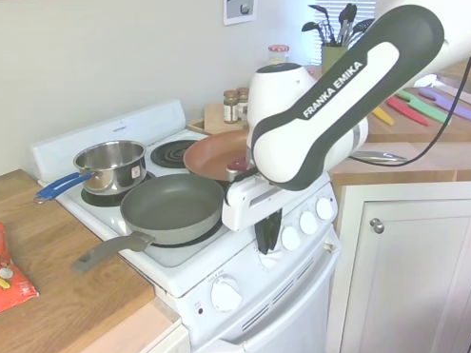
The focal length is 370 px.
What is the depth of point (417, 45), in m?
0.34
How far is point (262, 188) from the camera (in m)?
0.60
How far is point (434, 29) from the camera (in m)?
0.33
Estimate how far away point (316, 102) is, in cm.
40.6
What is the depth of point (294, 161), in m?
0.43
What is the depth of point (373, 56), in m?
0.36
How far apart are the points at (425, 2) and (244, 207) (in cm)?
36.4
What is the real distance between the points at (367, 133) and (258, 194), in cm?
18.9
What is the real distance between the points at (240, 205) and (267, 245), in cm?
14.7
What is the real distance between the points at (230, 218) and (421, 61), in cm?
35.1
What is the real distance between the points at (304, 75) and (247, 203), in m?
0.21
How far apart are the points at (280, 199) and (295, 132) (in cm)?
24.4
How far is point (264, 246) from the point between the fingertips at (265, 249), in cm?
2.0
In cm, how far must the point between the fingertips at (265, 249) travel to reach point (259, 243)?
2.2
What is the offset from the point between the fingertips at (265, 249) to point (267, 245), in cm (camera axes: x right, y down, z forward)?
-0.1, -1.6, -2.3
